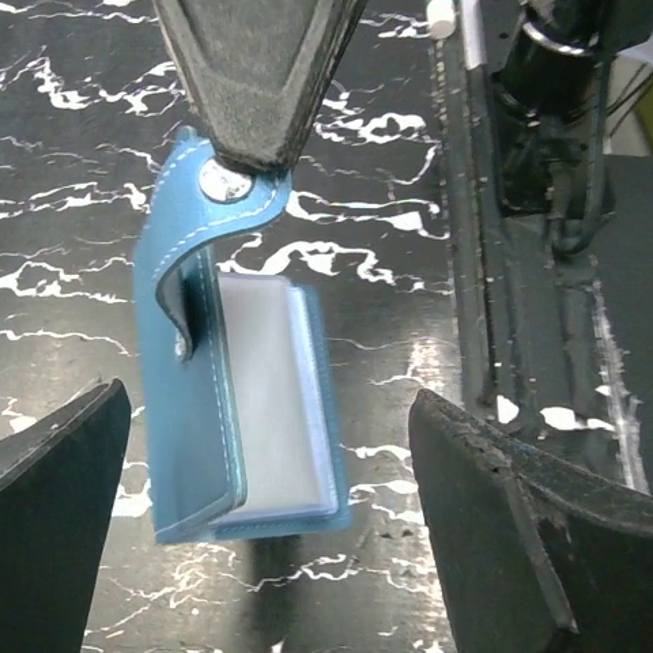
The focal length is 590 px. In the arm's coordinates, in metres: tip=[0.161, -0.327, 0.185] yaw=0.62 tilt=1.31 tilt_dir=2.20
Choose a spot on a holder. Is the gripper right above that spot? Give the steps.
Holder: pixel (188, 410)
Going straight down, the gripper lands at: (274, 459)
Offset right in the image: about -0.021 m
Offset up in the image: about 0.002 m
Image right, in the arm's axes = (cos(yaw), sin(yaw)) = (cos(0.62), sin(0.62)) = (0.814, 0.581)
Image up, in the arm's axes = (-sin(yaw), cos(yaw)) = (-0.581, 0.814)
Move = offset right * image right + offset up * image up = -0.021 * (0.814, 0.581) + 0.002 * (-0.581, 0.814) = (-0.018, -0.011) m
Target = tip + move = (0.161, -0.327) + (-0.018, -0.011) = (0.143, -0.338) m
Length of the move = sqrt((-0.018)^2 + (-0.011)^2) = 0.021 m
Lined up (within 0.02 m)? 0.021 >= 0.02, so no
